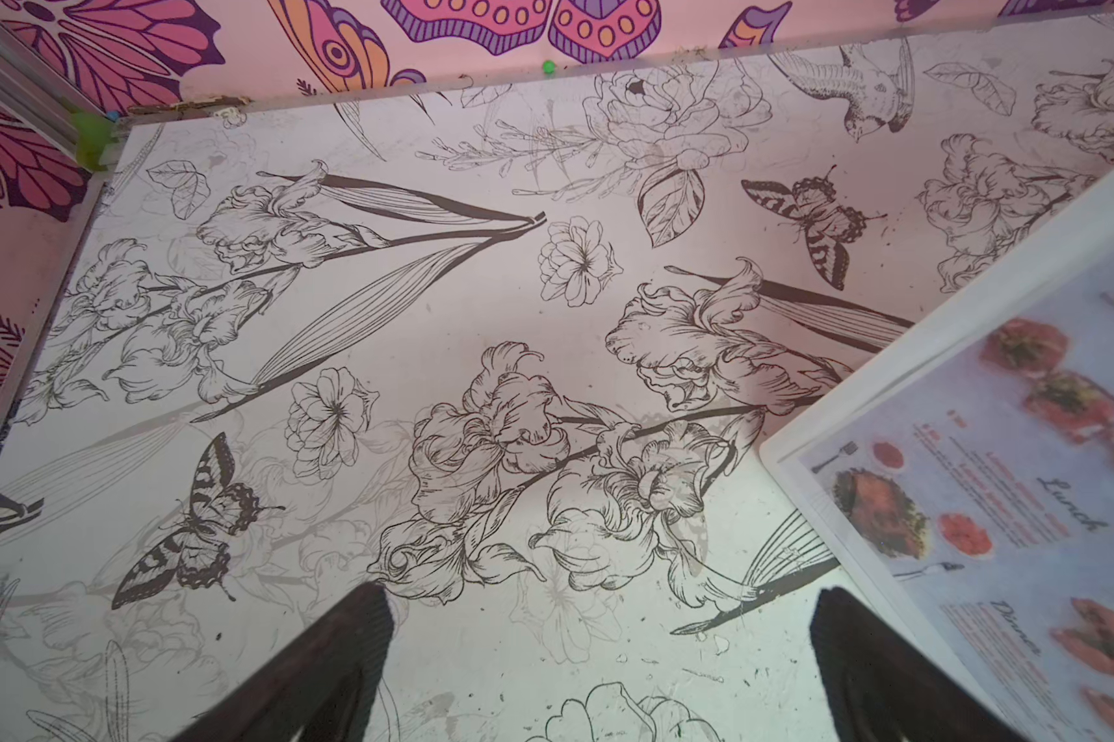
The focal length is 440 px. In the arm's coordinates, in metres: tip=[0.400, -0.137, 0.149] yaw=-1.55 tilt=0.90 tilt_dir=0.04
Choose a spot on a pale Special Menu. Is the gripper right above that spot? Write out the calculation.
Pale Special Menu: at (1042, 483)
Going straight down, the gripper lands at: (611, 591)
Gap right in the picture ~ 0.132 m
Gap up in the picture ~ 0.029 m
Picture right, in the arm's axes = (cos(yaw), sin(yaw)) = (cos(-1.55), sin(-1.55)) = (0.021, -1.000)
Picture up, in the arm's axes = (-sin(yaw), cos(yaw)) = (1.000, 0.021)
Move = gap right * picture right + gap up * picture up = 0.132 * (0.021, -1.000) + 0.029 * (1.000, 0.021) = (0.032, -0.131) m
Goal = tip + move = (0.400, -0.137) + (0.032, -0.131) = (0.432, -0.268) m
Length of the move = sqrt(0.032**2 + (-0.131)**2) = 0.135 m
Lined up (within 0.02 m)? 0.135 >= 0.02, so no
